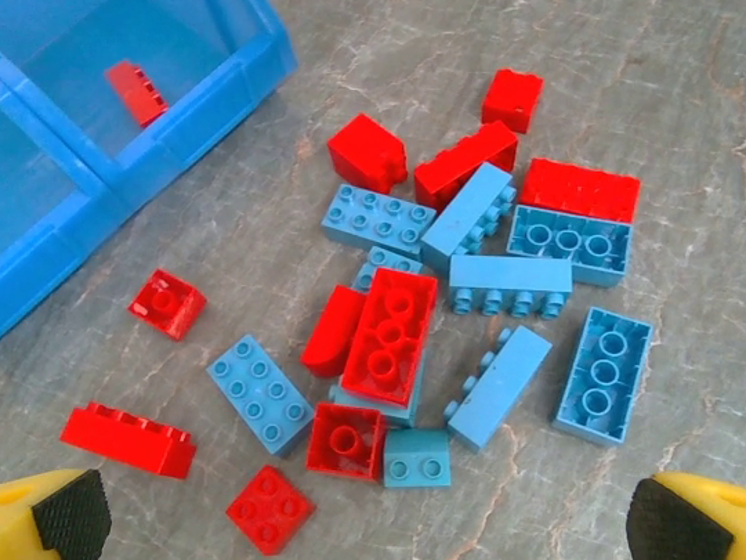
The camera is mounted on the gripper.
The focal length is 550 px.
- so is the light blue brick at (597, 403) left of the tool tip or what
- no
- Give the along-axis distance from the fingertip plane to the light blue brick at (597, 403). Answer in a sentence.
- The forward distance from the fingertips along the gripper's axis to the light blue brick at (597, 403) is 155 millimeters.
